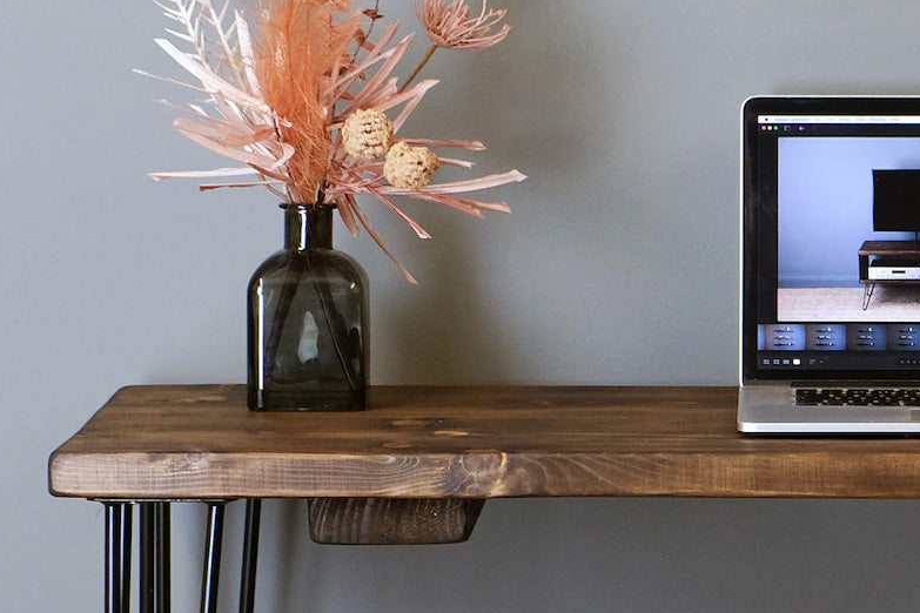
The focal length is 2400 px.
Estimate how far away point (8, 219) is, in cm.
200.8
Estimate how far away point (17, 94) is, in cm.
199.3
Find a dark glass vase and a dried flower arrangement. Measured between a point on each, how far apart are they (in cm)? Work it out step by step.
Dark glass vase: at (308, 322), depth: about 185.4 cm
Dried flower arrangement: at (319, 80), depth: about 182.6 cm
Gap in the image plane: about 18.2 cm
Depth gap = 185.4 - 182.6 = 2.8 cm
Total distance = sqrt(gap in the image plane^2 + depth gap^2) = sqrt(18.2^2 + 2.8^2) = 18.4 cm
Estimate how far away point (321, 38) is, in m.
1.83
